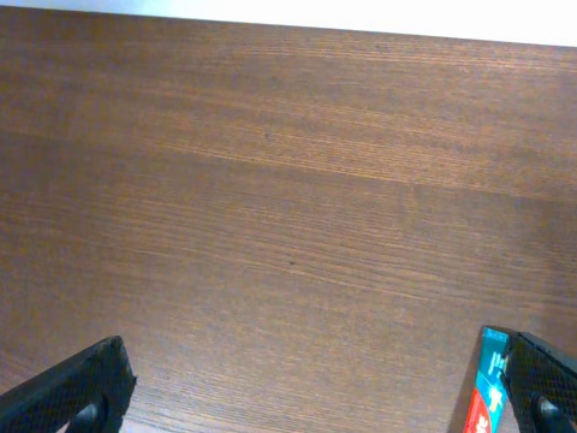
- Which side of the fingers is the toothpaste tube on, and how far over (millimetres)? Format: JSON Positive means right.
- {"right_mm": 138}
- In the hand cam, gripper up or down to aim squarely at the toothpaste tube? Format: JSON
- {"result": "down"}
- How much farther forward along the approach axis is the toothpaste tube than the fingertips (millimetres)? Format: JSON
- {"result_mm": 152}
